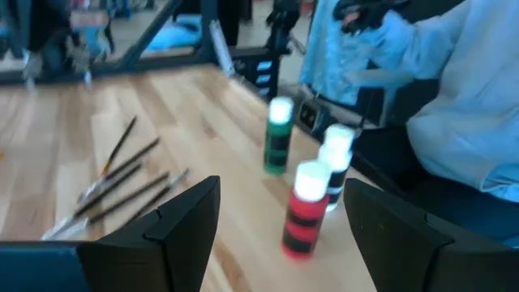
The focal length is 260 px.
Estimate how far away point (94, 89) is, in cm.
56.0
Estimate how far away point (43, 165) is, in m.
0.345
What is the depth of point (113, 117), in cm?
46.6
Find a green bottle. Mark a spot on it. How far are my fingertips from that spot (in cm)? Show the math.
Where the fingertips would meet: at (285, 194), depth ≈ 11.0 cm
Green bottle: at (280, 122), depth ≈ 31.6 cm
Ahead = object depth - fingertip depth = 31.6 - 11.0 = 20.6 cm
Right of the fingertips ≈ 1.3 cm
Down from the fingertips ≈ -4.9 cm
Straight-line distance = √(ahead² + right² + down²) = √(20.6² + 1.3² + (-4.9)²) = 21.2 cm
